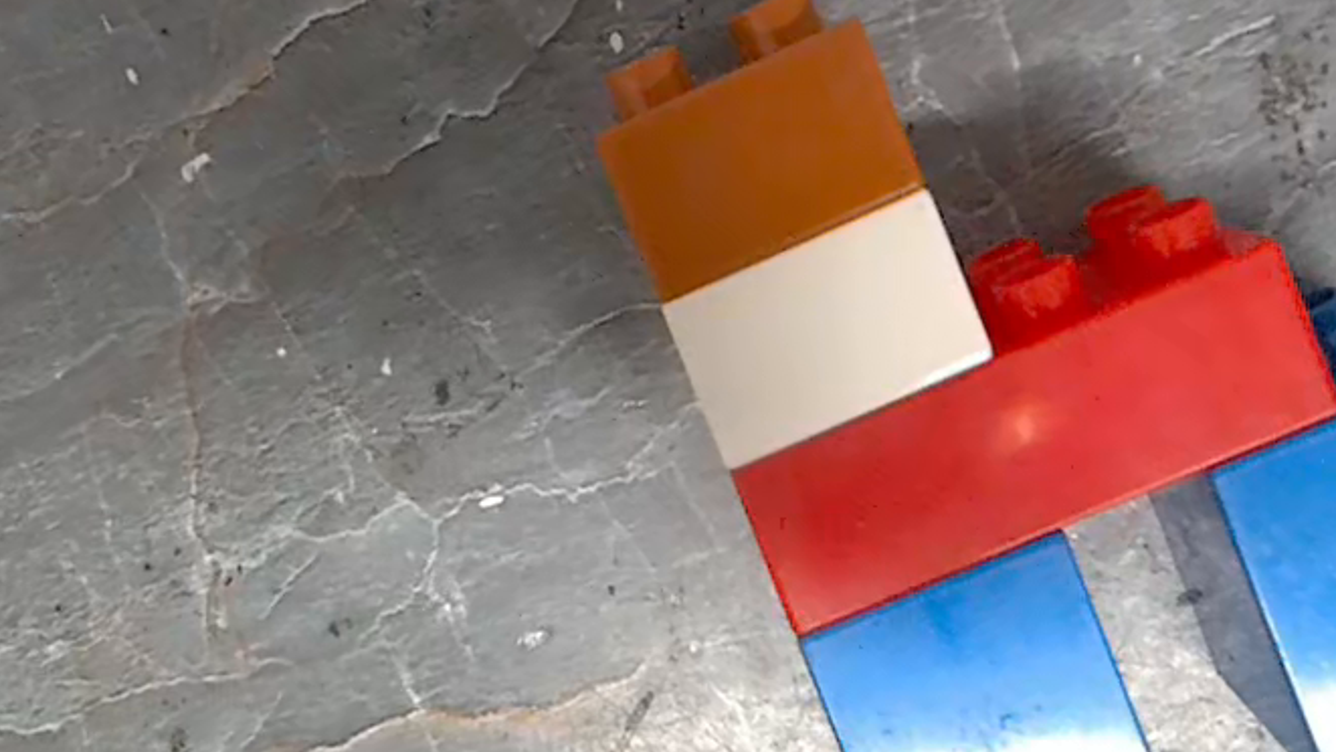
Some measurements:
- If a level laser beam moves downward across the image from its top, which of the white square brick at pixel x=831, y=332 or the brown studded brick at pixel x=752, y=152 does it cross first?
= the brown studded brick
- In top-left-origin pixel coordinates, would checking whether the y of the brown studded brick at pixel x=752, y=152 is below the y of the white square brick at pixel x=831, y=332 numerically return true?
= yes
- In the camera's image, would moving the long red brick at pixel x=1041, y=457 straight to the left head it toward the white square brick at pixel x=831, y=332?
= yes
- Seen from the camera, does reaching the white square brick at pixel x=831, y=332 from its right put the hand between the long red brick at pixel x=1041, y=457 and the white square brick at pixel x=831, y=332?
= yes
